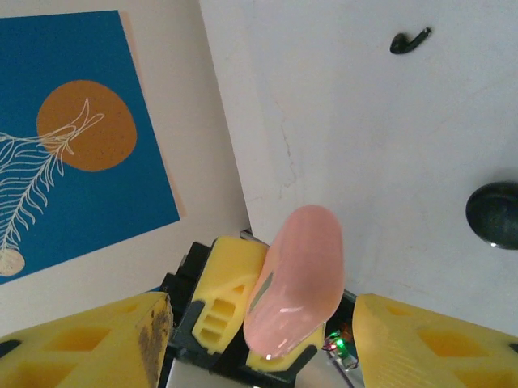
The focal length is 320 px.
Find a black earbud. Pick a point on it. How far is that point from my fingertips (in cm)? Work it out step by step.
Where the fingertips would meet: at (261, 307), depth ≈ 9.4 cm
Black earbud: at (400, 46), depth ≈ 25.5 cm
Ahead = object depth − fingertip depth = 25.5 − 9.4 = 16.1 cm
Right of the fingertips ≈ 11.5 cm
Down from the fingertips ≈ -15.3 cm
Straight-line distance = √(ahead² + right² + down²) = √(16.1² + 11.5² + (-15.3)²) = 25.0 cm
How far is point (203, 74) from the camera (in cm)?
65.8
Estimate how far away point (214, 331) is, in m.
0.156
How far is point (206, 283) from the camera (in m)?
0.139
